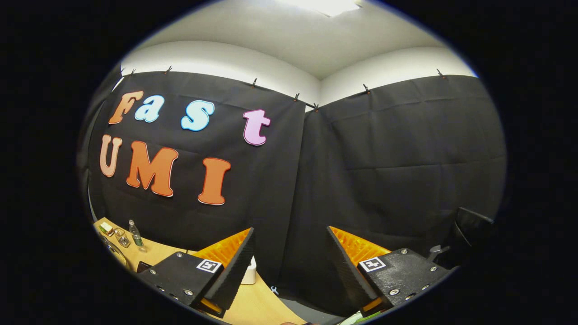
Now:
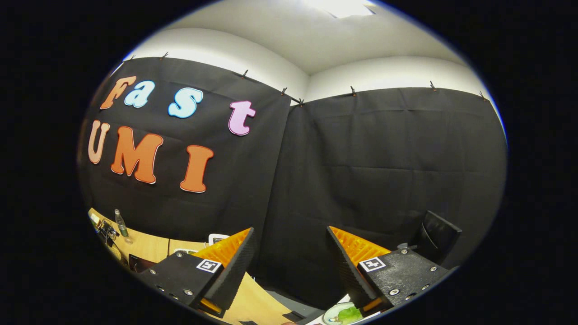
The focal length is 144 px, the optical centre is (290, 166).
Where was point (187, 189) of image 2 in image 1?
[206, 202]
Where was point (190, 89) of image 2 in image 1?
[201, 101]
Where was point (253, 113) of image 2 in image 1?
[267, 121]
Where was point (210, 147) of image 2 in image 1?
[226, 159]
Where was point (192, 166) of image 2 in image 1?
[209, 179]
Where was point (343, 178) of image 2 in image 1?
[368, 181]
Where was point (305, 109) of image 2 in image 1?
[320, 113]
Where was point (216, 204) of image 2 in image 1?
[237, 215]
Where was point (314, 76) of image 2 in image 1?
[325, 80]
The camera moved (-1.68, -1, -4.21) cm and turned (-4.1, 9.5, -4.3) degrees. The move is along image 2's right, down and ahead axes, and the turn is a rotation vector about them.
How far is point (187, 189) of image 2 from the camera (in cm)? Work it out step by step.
Match in image 1: (206, 202)
Lens distortion: too large to triangulate
Depth by eye ~ 64.4 cm
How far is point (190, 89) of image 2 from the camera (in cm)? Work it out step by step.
Match in image 1: (201, 101)
Lens distortion: too large to triangulate
Depth by eye ~ 59.1 cm
